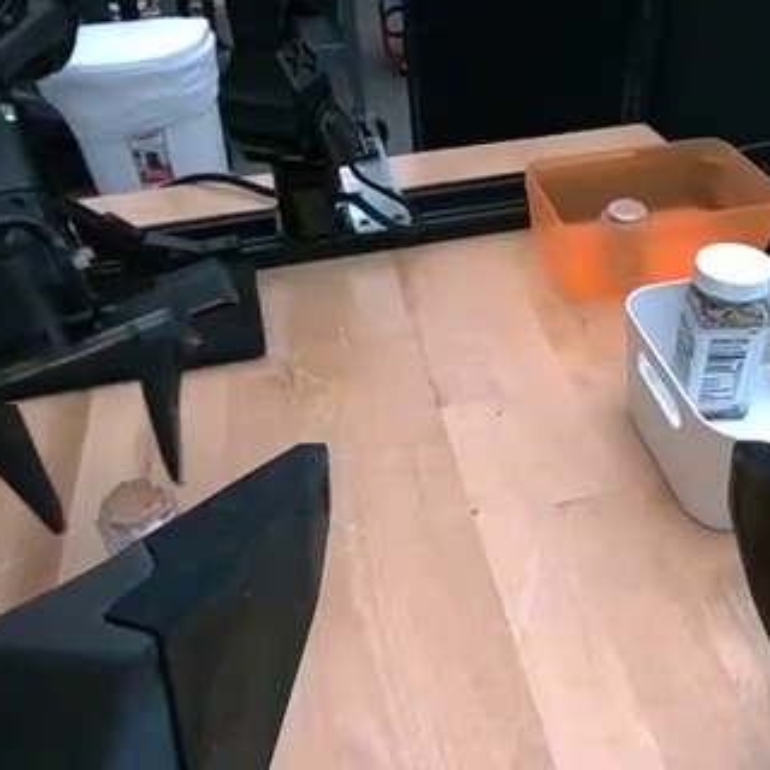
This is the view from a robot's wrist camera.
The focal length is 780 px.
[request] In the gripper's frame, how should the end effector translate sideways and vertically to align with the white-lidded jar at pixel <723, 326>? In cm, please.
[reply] right by 14, then down by 10
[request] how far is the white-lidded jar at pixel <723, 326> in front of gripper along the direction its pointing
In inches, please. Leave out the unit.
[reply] 13
